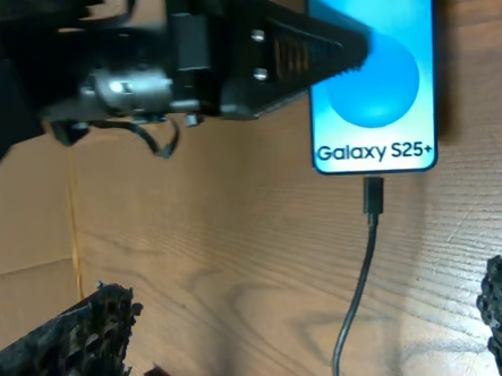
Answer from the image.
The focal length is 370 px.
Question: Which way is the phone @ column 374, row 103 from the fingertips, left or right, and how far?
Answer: right by 1.9 inches

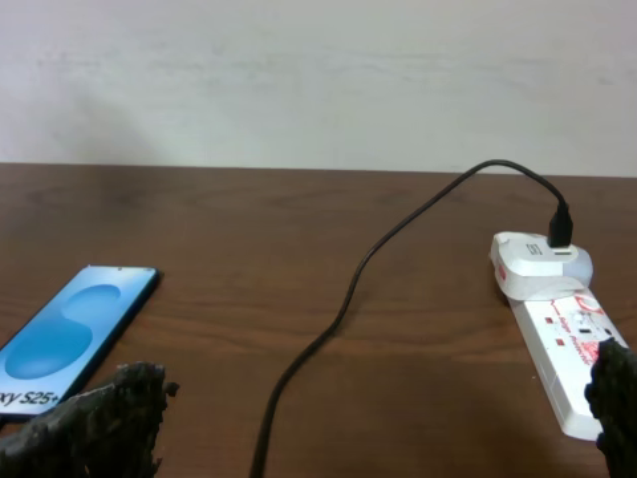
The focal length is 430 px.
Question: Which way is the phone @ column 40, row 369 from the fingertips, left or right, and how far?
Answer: left by 8.8 inches

